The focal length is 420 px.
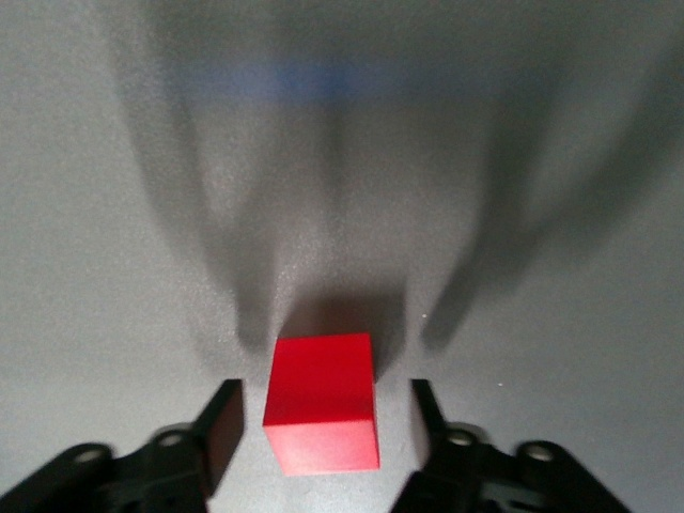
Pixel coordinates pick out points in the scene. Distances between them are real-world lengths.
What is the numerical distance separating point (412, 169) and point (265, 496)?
0.211 metres

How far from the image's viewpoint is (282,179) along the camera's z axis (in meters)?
0.112

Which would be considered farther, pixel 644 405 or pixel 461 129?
pixel 644 405

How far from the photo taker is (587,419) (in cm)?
18.3

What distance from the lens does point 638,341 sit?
150 millimetres

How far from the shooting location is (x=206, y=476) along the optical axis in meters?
0.120

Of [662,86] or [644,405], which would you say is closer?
[662,86]

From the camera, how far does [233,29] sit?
9.0cm

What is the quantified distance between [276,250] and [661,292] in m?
0.126

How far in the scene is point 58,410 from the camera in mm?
182

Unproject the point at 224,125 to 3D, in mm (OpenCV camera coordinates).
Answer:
(-30, -33, 103)

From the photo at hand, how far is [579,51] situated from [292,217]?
0.266ft

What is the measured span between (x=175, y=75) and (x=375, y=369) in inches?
4.78

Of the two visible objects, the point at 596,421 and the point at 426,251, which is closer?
the point at 426,251

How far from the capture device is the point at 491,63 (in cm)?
9.4

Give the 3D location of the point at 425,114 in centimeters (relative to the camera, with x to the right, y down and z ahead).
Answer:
(2.0, -3.5, 10.2)

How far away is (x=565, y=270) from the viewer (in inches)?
5.16

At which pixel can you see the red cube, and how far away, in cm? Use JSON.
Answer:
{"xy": [321, 417], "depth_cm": 12.5}
